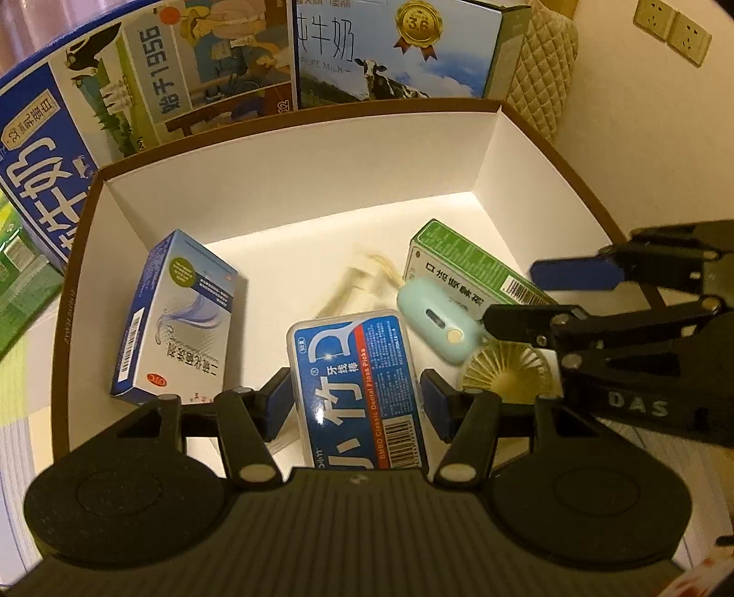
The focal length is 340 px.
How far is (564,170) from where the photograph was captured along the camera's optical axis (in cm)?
21.4

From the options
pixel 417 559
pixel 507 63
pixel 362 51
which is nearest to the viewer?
pixel 417 559

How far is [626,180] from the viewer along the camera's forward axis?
574 mm

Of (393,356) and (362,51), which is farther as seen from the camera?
(362,51)

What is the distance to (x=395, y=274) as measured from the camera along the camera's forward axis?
0.293 meters

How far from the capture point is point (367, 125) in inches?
9.64

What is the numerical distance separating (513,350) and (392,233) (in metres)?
0.159

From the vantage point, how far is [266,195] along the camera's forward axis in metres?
0.276

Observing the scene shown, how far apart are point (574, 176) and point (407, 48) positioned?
19.0 centimetres

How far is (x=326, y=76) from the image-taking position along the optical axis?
13.35 inches

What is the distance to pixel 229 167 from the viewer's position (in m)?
0.238

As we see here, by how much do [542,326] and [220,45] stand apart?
272 millimetres

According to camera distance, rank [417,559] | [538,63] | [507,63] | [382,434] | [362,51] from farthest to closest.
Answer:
[538,63]
[362,51]
[507,63]
[382,434]
[417,559]

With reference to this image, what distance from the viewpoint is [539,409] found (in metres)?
0.082

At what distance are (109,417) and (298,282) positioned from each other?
0.184m

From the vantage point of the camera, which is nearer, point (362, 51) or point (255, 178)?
point (255, 178)

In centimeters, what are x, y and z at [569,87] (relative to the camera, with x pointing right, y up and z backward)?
(45.6, 44.2, -53.7)

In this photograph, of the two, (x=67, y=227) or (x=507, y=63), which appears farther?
(x=507, y=63)

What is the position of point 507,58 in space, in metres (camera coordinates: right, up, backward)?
(0.144, 0.226, -0.250)

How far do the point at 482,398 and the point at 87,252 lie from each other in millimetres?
233

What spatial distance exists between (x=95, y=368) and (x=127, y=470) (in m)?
0.147

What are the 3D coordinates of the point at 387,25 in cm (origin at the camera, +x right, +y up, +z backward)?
(2.7, 25.0, -24.9)

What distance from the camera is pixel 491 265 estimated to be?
0.231 m
